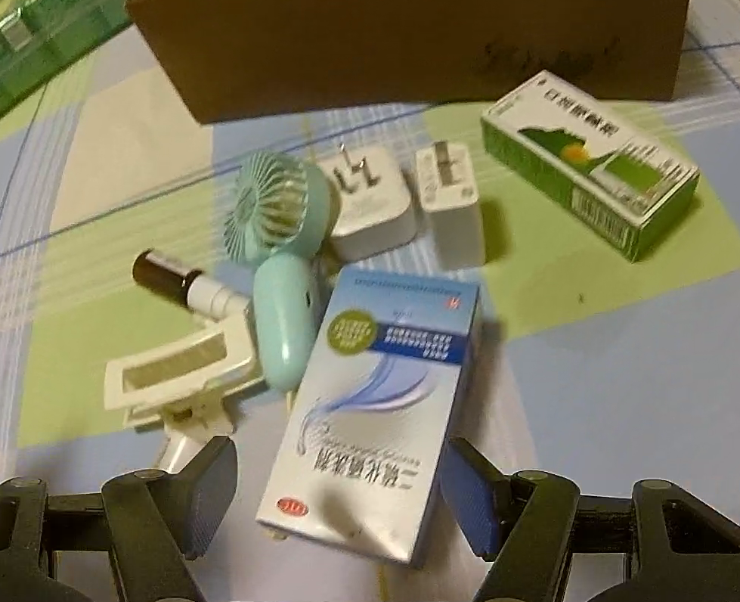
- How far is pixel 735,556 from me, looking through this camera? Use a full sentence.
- Along the camera's viewing axis, pixel 735,556 is 6.0 centimetres out.
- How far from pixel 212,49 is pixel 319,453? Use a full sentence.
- The segment joining pixel 319,453 and pixel 212,49 has a length of 26.4 centimetres.
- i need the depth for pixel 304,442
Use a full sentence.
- The camera is separated from pixel 304,442 by 22.0 centimetres.
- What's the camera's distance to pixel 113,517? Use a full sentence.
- The estimated depth of pixel 113,517 from the camera is 7.7 centimetres.
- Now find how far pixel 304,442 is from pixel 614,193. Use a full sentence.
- Pixel 614,193 and pixel 304,442 sit about 18.5 centimetres from each other.
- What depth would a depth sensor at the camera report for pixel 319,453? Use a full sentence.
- The z-distance from the camera to pixel 319,453 is 21.6 centimetres.
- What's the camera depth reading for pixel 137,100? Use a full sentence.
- The depth of pixel 137,100 is 44.4 centimetres.
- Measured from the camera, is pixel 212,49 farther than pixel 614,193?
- Yes.
